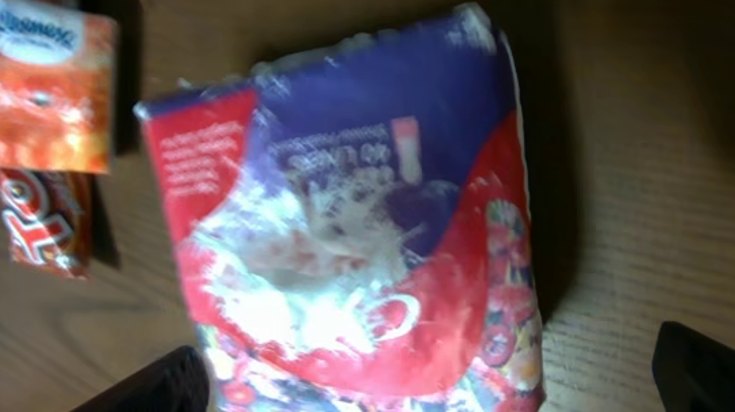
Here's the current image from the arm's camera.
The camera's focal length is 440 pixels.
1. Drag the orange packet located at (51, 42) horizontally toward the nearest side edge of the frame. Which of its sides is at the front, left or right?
left
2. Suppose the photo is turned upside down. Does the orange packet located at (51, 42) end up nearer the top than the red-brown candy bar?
no
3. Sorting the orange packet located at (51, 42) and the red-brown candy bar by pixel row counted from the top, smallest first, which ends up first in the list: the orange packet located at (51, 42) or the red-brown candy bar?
the orange packet
